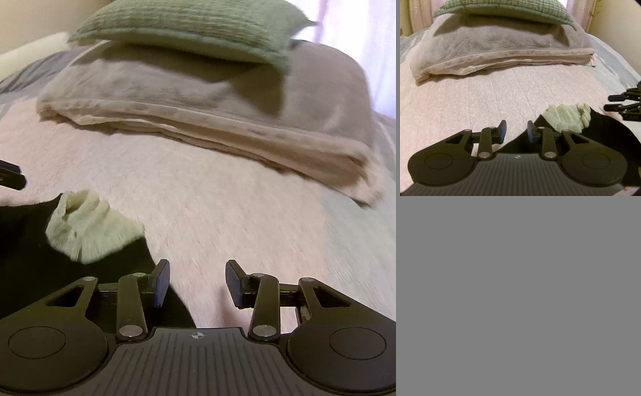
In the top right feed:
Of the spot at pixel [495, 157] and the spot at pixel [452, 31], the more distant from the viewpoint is the spot at pixel [452, 31].
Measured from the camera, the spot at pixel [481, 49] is 250 millimeters away.
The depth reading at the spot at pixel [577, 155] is 57 millimeters.
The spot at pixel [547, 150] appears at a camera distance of 67 millimeters.
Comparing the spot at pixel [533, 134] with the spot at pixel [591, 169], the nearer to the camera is the spot at pixel [591, 169].
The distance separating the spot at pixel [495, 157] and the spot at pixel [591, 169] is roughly 57 millimeters.
